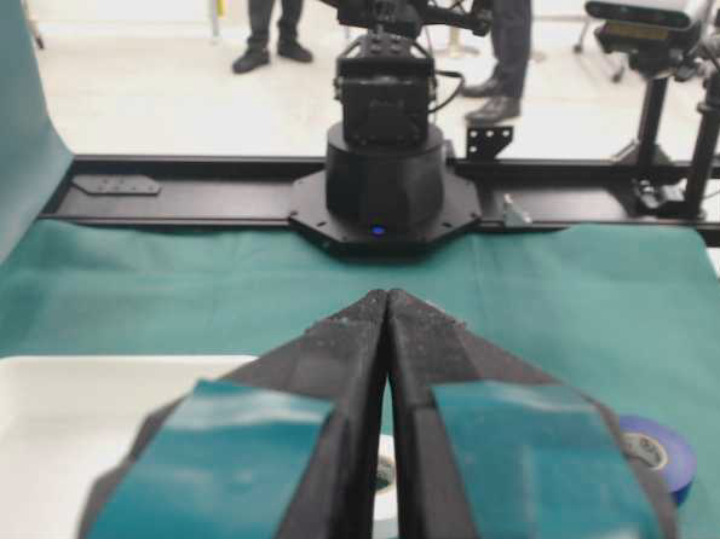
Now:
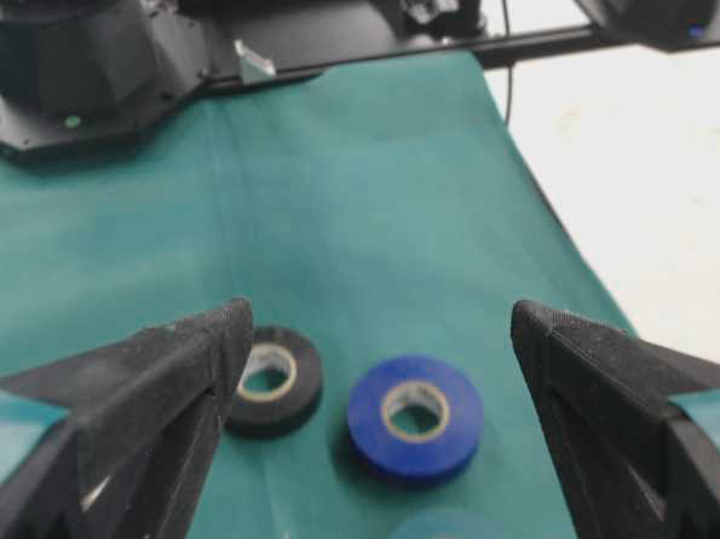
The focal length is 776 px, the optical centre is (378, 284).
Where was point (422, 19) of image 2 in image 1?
[652, 205]
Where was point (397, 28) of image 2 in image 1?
[629, 210]
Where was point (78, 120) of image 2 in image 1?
[382, 230]
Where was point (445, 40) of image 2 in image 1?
[671, 220]
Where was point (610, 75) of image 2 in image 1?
out of view
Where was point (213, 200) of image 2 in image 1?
[477, 297]
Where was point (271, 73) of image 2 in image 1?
[528, 221]
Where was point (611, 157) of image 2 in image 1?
out of view
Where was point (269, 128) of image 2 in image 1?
[522, 258]
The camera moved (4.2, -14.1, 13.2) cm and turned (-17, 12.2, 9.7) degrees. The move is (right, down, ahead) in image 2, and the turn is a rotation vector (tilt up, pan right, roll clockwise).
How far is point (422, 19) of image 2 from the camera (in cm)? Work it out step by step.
In image 1: (652, 205)
Lens distortion: small
With the camera's turn undone = (652, 205) rotated by (17, -12.2, -9.7) degrees = (454, -66)
Shift in y = -66 − 19 = -85 px
Pixels from centre = -66 − 284 = -350 px
Depth = (focal length × move down − pixels from centre × move ahead) ÷ shift = (776 × (-14.1) − (-350) × 13.2) ÷ (-85) = (-10941.6 − (-4620)) ÷ (-85) = -6321.6 ÷ (-85) = 74.4 cm
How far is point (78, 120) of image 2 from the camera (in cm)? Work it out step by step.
In image 1: (382, 230)
Lens distortion: small
With the camera's turn undone = (382, 230) rotated by (17, -12.2, -9.7) degrees = (177, -3)
Shift in y = -3 − 120 = -123 px
Pixels from centre = -3 − 284 = -287 px
Depth = (focal length × move down − pixels from centre × move ahead) ÷ shift = (776 × (-14.1) − (-287) × 13.2) ÷ (-123) = (-10941.6 − (-3788.4)) ÷ (-123) = -7153.2 ÷ (-123) = 58.2 cm
